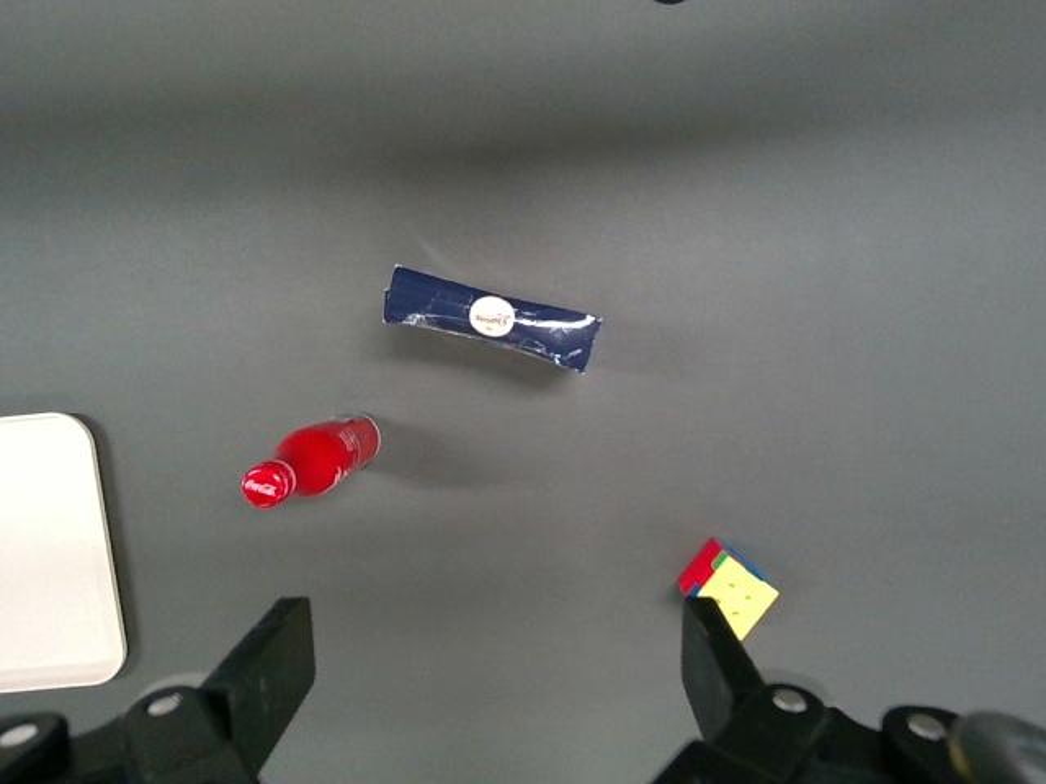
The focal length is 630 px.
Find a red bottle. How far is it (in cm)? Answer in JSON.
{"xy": [317, 456], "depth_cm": 46.2}
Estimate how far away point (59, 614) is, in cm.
60.9
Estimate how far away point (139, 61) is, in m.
0.559
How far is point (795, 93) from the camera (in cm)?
55.4
